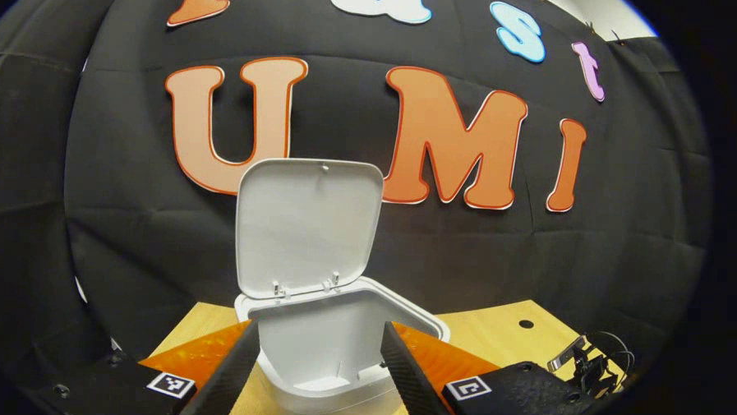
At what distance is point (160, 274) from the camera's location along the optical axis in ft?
1.78

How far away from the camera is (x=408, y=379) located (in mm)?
91

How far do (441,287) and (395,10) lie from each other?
0.83 meters

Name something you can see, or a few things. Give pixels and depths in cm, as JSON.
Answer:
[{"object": "white desktop bin", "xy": [332, 381], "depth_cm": 45.8}, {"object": "wooden table", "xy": [517, 332], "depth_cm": 65.0}]

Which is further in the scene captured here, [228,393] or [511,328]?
[511,328]

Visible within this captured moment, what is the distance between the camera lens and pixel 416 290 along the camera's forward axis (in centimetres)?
69.5

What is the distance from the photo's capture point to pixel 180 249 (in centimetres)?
53.6

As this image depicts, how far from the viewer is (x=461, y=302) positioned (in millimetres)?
756

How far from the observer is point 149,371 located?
0.171ft

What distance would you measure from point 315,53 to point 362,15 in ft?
0.55

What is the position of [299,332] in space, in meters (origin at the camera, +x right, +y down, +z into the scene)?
(-0.107, 0.241, 0.389)

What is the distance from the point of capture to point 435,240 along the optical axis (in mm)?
642

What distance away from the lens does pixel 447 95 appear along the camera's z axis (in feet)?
1.73

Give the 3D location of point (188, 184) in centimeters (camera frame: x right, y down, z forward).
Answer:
(-40.7, -6.1, 50.0)

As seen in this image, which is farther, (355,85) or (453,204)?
(453,204)

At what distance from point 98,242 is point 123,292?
7.61 inches

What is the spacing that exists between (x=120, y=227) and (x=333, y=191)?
1.919ft

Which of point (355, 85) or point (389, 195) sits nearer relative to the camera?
point (355, 85)
